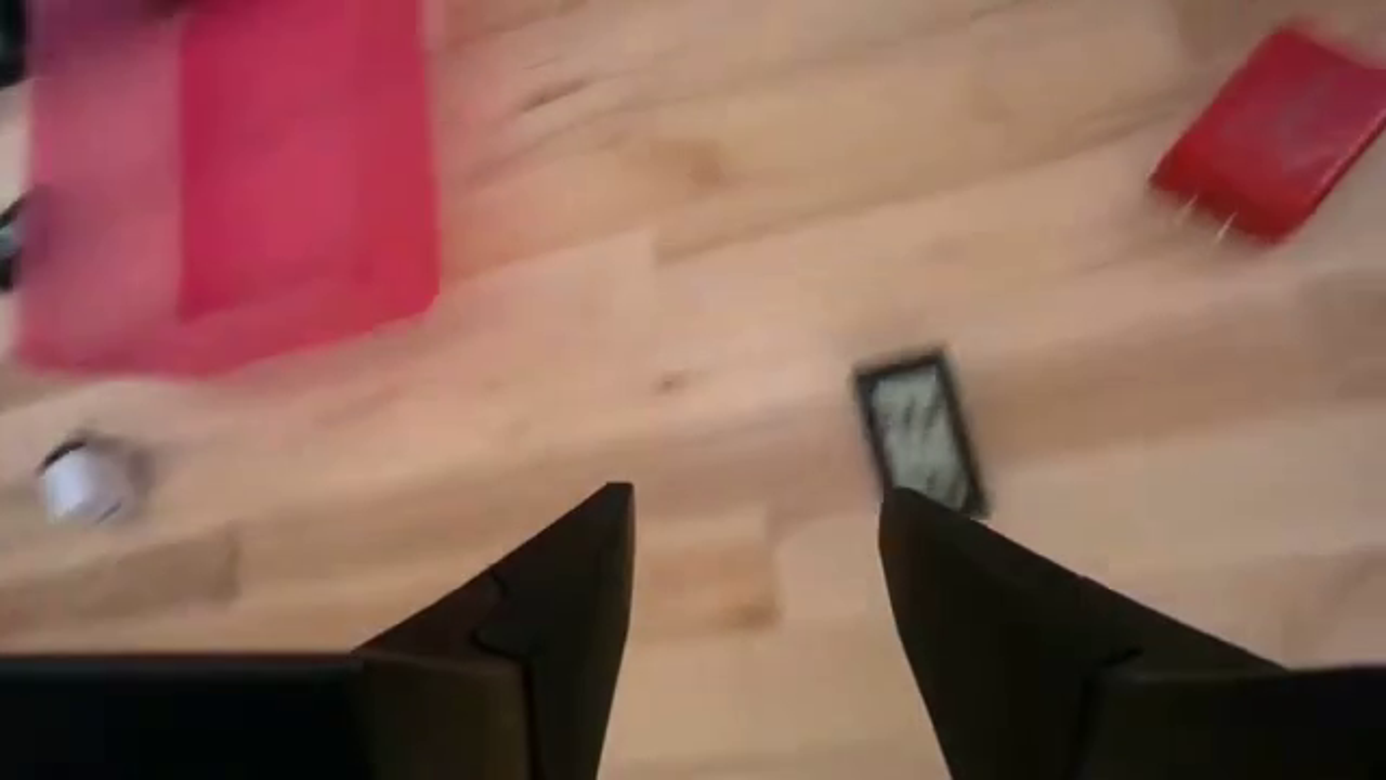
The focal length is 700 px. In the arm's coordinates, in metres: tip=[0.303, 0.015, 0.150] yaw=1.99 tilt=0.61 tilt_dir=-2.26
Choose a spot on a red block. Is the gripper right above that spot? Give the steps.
Red block: at (1278, 159)
Where the gripper would land: (853, 519)
Offset right in the image ≈ 0.144 m
Offset up in the image ≈ 0.117 m
Image right, in the arm's axes = (cos(yaw), sin(yaw)) = (cos(1.99), sin(1.99)) = (-0.407, 0.913)
Image up, in the arm's axes = (-sin(yaw), cos(yaw)) = (-0.913, -0.407)
Move = offset right × image right + offset up × image up = 0.144 × (-0.407, 0.913) + 0.117 × (-0.913, -0.407) = (-0.165, 0.084) m
Target = tip + move = (0.303, 0.015) + (-0.165, 0.084) = (0.138, 0.099) m
Length of the move = √((-0.165)² + 0.084²) = 0.185 m
Lined up (within 0.02 m)? 0.185 ≥ 0.02, so no
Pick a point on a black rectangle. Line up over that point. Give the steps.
Black rectangle: at (921, 430)
Where the gripper would land: (853, 519)
Offset right in the image ≈ 0.026 m
Offset up in the image ≈ 0.032 m
Image right, in the arm's axes = (cos(yaw), sin(yaw)) = (cos(1.99), sin(1.99)) = (-0.407, 0.913)
Image up, in the arm's axes = (-sin(yaw), cos(yaw)) = (-0.913, -0.407)
Move = offset right × image right + offset up × image up = 0.026 × (-0.407, 0.913) + 0.032 × (-0.913, -0.407) = (-0.040, 0.011) m
Target = tip + move = (0.303, 0.015) + (-0.040, 0.011) = (0.263, 0.026) m
Length of the move = √((-0.040)² + 0.011²) = 0.041 m
Lined up before moving (within 0.02 m)? 0.041 ≥ 0.02, so no
